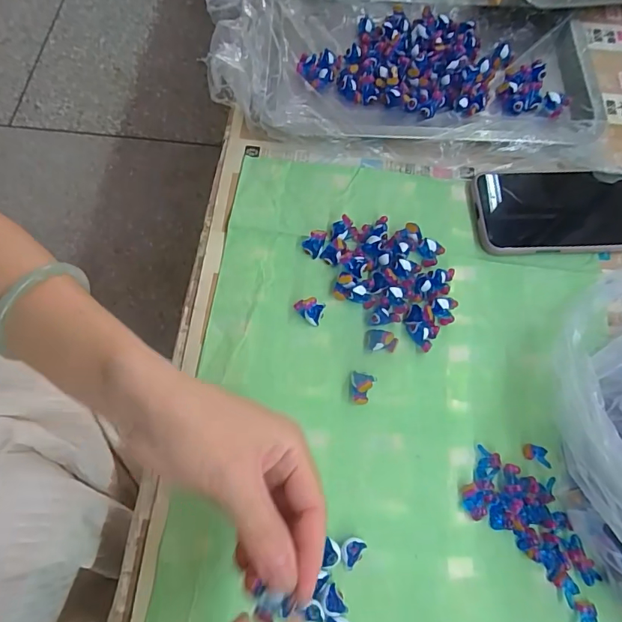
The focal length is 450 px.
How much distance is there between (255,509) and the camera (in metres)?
0.196

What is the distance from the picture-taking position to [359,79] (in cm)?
41.1

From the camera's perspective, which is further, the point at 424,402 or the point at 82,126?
the point at 82,126

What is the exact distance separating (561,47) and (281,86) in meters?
0.282

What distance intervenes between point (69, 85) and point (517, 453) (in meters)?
1.643

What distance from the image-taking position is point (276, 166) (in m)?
0.388

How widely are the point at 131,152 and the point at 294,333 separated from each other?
1240 mm

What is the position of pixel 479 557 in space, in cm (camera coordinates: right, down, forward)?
(10.8, 15.7, 28.5)

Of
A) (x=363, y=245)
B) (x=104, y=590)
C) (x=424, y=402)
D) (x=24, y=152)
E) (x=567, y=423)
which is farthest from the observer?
(x=24, y=152)

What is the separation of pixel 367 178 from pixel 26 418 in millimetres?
326

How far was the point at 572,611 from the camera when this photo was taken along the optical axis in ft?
0.901

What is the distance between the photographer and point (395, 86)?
404 millimetres

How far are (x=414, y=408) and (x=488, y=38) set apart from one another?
38.3cm

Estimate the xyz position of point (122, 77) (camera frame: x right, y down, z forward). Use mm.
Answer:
(-601, -745, 1430)

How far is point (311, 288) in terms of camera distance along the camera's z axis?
0.349 m

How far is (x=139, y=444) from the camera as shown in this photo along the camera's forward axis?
21.5 centimetres

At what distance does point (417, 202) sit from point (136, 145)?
122.0 cm

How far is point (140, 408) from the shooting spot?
0.206m

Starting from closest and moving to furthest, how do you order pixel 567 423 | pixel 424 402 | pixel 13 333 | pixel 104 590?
1. pixel 13 333
2. pixel 567 423
3. pixel 424 402
4. pixel 104 590

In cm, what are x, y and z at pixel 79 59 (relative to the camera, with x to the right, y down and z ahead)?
(-75.8, -82.1, 146.5)

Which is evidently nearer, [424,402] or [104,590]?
[424,402]

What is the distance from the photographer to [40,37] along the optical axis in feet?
5.120

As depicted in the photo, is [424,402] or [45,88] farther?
[45,88]
